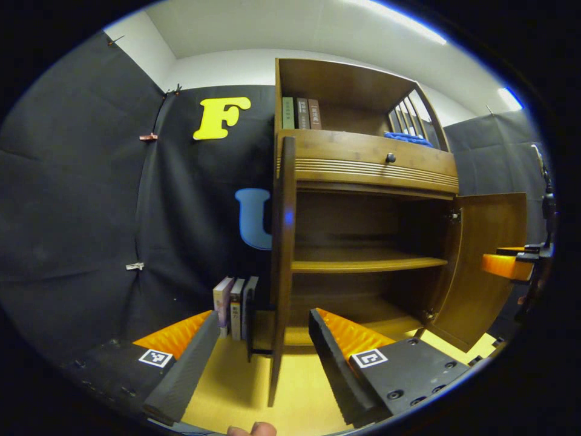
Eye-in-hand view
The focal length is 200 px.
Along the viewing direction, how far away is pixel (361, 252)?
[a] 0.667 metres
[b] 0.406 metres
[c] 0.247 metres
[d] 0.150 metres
a

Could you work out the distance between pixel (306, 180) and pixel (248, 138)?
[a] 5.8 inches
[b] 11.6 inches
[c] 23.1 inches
c

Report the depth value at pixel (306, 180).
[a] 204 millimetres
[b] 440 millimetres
b

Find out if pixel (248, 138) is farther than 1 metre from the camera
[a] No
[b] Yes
a

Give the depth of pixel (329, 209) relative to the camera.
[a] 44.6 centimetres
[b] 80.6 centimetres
b

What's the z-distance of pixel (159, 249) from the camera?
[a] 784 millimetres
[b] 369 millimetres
a

